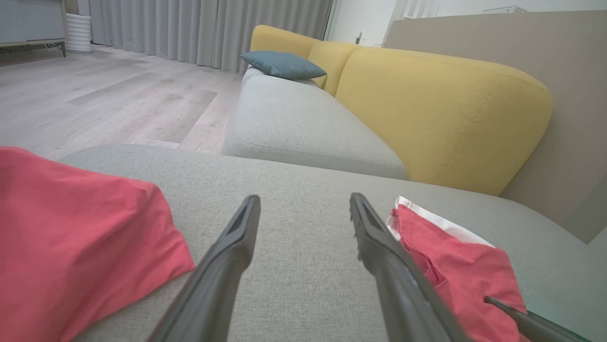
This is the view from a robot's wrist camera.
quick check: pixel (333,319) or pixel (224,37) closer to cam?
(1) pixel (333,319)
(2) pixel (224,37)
(1) pixel (333,319)
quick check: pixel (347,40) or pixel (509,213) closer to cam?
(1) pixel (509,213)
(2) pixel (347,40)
(1) pixel (509,213)
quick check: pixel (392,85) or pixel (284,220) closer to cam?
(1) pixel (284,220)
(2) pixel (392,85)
(1) pixel (284,220)
